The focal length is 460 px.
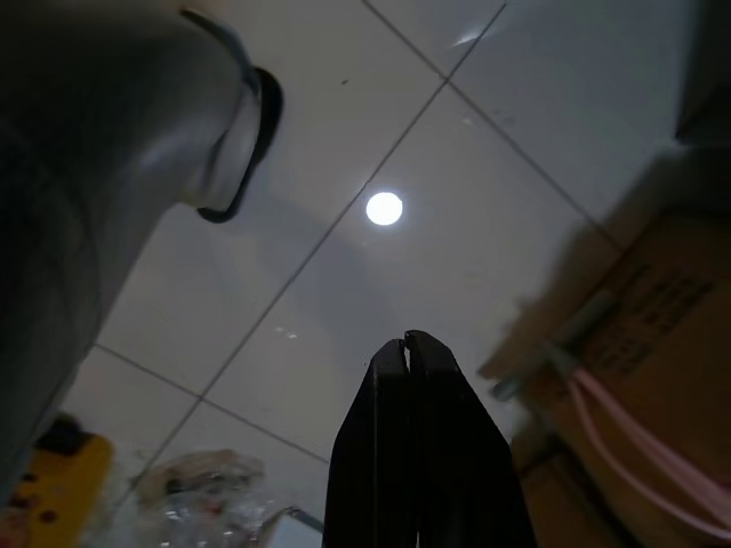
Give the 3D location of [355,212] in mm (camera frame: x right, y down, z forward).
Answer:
(-14, -76, 634)

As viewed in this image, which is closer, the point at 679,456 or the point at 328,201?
the point at 679,456

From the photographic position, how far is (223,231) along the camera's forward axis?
0.63 meters

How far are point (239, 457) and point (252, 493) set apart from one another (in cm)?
7.1

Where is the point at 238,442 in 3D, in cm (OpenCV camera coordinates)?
(-20.5, 27.9, 74.1)

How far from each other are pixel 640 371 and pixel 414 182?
373mm

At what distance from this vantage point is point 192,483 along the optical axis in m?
0.74

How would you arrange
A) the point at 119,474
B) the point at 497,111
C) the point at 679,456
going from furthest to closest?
the point at 119,474 > the point at 497,111 > the point at 679,456

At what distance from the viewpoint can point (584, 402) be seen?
1.990 ft

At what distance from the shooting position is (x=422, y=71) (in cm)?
56.6

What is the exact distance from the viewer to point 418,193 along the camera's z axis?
24.81 inches

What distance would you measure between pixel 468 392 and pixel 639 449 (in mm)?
567

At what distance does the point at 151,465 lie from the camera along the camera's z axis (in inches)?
29.09

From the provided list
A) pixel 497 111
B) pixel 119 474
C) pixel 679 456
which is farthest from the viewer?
pixel 119 474

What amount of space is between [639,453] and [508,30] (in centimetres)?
52.1

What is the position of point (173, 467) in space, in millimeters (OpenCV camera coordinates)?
(-311, 321, 743)

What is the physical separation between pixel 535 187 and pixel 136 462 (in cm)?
74.2

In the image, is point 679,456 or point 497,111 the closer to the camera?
point 679,456

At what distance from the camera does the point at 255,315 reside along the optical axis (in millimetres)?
672

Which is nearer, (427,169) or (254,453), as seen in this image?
(427,169)

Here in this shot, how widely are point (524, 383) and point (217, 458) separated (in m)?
0.51

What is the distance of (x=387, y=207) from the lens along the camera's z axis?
63.5cm

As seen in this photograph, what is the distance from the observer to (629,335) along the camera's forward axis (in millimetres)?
617
